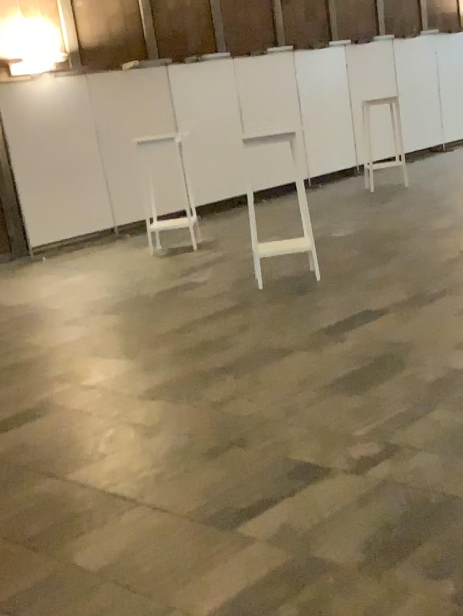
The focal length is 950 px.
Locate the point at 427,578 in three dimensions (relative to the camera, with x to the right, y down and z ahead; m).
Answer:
(0.60, 0.83, 2.86)

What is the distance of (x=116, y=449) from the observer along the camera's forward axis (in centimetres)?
429

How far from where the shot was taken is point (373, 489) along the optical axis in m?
3.52

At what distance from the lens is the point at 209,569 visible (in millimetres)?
3113

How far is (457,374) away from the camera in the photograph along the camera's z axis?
4.56 metres

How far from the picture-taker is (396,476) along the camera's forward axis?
361 centimetres

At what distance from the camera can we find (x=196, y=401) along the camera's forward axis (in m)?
4.76

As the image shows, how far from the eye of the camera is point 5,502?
12.8ft

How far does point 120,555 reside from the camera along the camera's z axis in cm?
329

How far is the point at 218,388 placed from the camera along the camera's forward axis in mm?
4893
